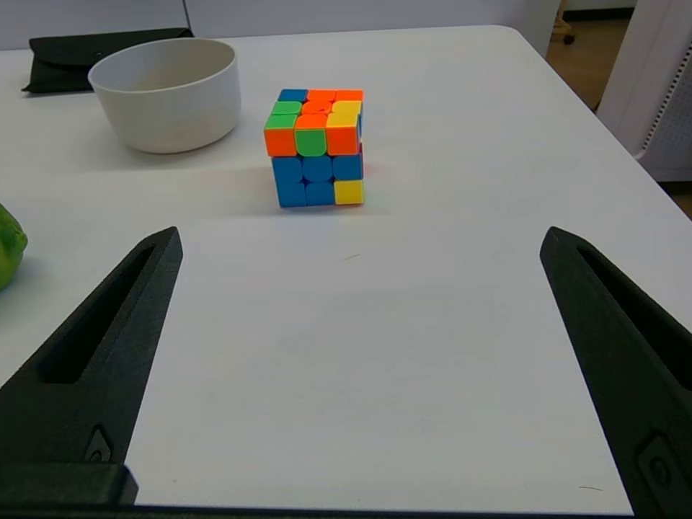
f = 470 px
Between pixel (x=277, y=393) and the cube near (x=316, y=144), how far is it? Give it in centimetres. 15 centimeters
In this image, is the cube near (x=316, y=144) over 10 centimeters away from the camera? True or false? True
is pixel (x=277, y=393) behind pixel (x=670, y=246) depth-wise
True or false? False
What's the length of the vector from pixel (x=303, y=210) to pixel (x=670, y=246)? Give it in centimetres. 22 centimeters
What's the depth to pixel (x=130, y=458)? Give it in centimetres. 18 centimeters
